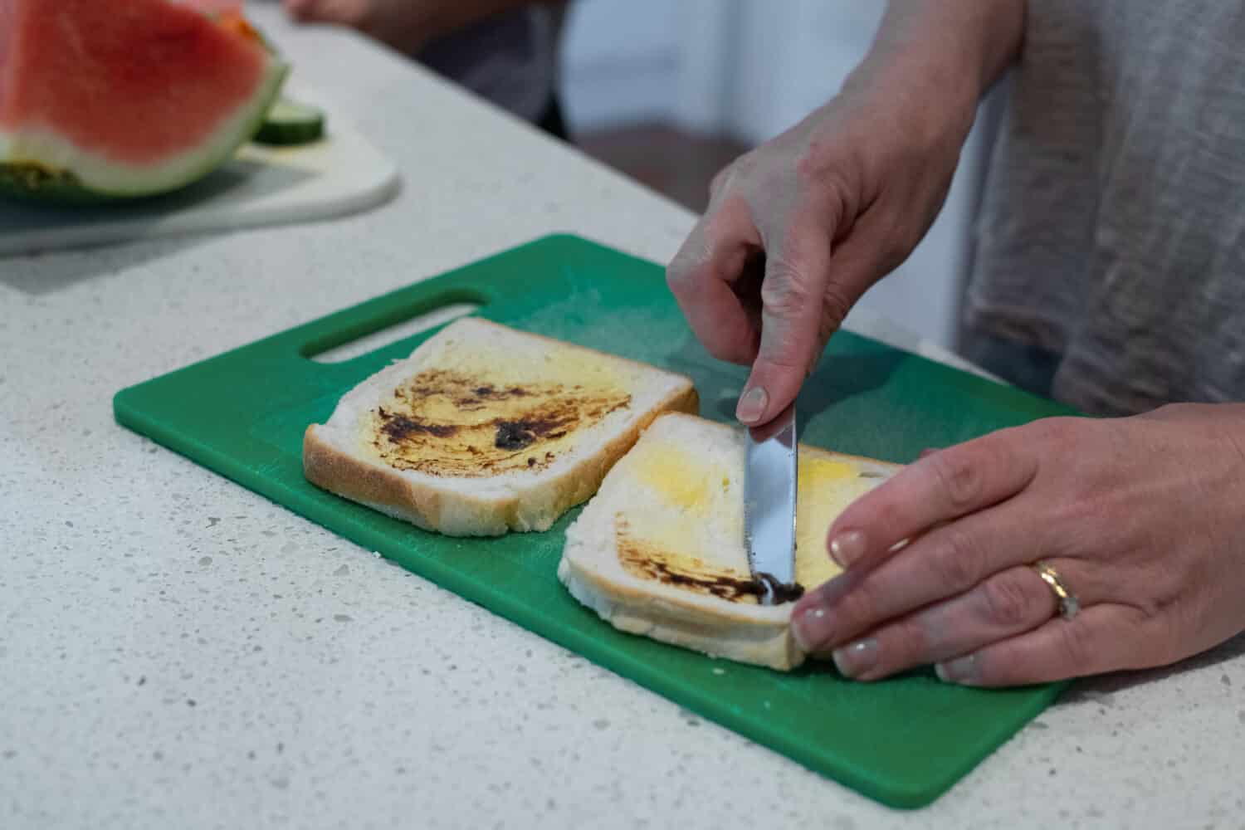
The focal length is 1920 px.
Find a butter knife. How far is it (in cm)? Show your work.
Pixel: (771, 508)
Edge pixels: (771, 423), (771, 602)
Span in the image = 602 - 423 = 179 px
Real span ≈ 5.2 cm
Depth = focal length · real span / span in the image = 1920 · 5.2 / 179 = 55.8 cm
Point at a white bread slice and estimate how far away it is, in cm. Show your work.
Pixel: (485, 429)
Edge pixels: (303, 463), (695, 393)
Span in the image = √((695 - 303)² + (463 - 393)²) = 398 px
Real span ≈ 12.6 cm
Depth = focal length · real span / span in the image = 1920 · 12.6 / 398 = 60.8 cm
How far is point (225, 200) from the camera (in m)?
0.796
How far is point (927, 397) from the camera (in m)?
0.660
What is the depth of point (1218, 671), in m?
0.533
